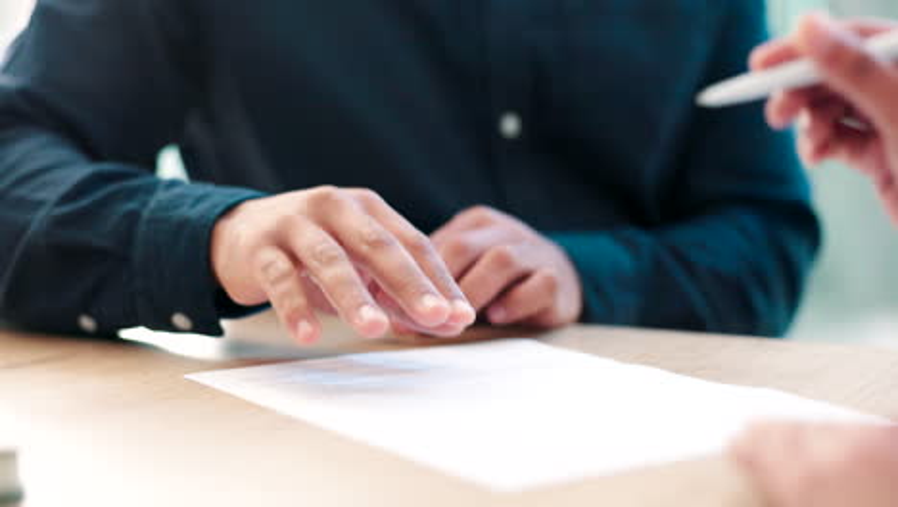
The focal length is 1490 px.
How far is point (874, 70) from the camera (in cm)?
73.4
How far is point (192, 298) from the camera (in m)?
0.937
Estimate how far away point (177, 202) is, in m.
0.962
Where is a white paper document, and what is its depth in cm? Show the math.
Pixel: (517, 410)
Edge pixels: (194, 375), (874, 421)
Apparent span = √((874 - 194)² + (421 - 375)²) = 682 px
Actual span ≈ 35.0 cm
Distance = focal length × actual span / apparent span = 1490 × 35.0 / 682 = 76.5 cm
